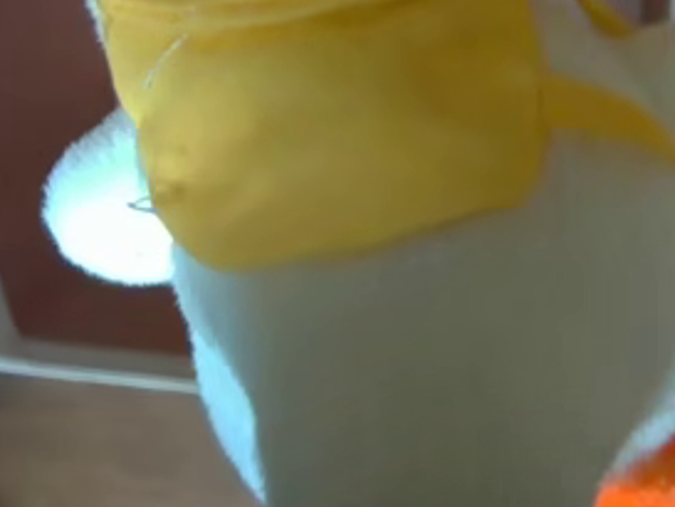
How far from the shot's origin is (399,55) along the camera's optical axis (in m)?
0.074

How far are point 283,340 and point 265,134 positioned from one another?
0.019 meters

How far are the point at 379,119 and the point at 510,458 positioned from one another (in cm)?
3.2

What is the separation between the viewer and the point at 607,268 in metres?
0.075

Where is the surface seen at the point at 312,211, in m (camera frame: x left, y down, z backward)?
(0.002, -0.004, -0.073)

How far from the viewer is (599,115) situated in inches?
3.09

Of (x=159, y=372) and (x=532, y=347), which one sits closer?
(x=532, y=347)

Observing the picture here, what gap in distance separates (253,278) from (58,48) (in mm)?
220

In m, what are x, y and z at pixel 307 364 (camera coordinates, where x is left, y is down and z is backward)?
(0.002, 0.010, -0.073)

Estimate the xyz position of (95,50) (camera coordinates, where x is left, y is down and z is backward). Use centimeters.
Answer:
(8.5, -7.2, -28.7)

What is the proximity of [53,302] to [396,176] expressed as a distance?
8.78 inches

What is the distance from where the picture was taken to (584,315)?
0.073 metres

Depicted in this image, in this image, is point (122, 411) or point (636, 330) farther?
point (122, 411)

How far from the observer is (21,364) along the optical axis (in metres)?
0.251

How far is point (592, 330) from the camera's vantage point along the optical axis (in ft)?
0.241

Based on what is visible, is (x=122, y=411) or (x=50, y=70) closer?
(x=50, y=70)

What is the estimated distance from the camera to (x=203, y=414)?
0.372 meters

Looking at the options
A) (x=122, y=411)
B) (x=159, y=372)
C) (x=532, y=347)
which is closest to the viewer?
(x=532, y=347)

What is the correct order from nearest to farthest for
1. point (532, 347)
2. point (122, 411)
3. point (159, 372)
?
point (532, 347)
point (159, 372)
point (122, 411)

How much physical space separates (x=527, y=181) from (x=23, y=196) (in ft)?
0.705

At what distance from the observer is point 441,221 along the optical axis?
7.2cm

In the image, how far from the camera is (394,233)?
72 millimetres
